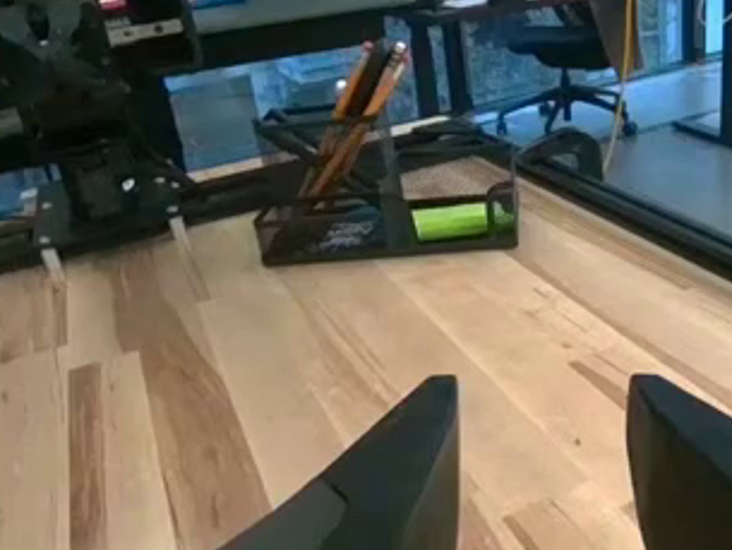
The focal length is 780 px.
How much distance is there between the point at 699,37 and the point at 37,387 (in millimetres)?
4417

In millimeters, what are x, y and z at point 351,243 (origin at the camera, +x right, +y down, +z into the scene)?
(-9, -24, 612)

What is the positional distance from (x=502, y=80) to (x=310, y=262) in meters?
3.19

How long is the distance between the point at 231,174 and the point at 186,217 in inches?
3.64

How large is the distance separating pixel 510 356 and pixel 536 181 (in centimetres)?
29.2

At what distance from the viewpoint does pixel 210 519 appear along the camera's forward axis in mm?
372

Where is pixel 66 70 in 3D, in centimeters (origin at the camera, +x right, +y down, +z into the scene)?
(-19.7, -13.7, 55.2)

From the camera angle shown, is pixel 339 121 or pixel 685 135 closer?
pixel 339 121

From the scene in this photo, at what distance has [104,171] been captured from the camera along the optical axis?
71.3 cm

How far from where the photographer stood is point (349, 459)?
0.261 feet

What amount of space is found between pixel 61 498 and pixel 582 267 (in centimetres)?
34.4

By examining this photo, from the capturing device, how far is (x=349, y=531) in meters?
0.06

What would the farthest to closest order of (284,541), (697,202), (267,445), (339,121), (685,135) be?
(685,135), (697,202), (339,121), (267,445), (284,541)

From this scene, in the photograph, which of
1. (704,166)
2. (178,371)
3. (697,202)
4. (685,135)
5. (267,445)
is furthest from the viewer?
(685,135)

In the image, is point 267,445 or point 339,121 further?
point 339,121

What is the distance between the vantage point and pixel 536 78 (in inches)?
142.72

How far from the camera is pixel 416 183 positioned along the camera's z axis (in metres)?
0.73

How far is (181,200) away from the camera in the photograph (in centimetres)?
75.0

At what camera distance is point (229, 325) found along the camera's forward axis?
21.49 inches

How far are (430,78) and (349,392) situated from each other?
2865mm

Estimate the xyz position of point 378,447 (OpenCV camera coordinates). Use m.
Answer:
(0.002, 0.018, 0.081)

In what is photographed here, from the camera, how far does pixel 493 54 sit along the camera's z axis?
3.55 metres

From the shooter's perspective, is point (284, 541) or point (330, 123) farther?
point (330, 123)
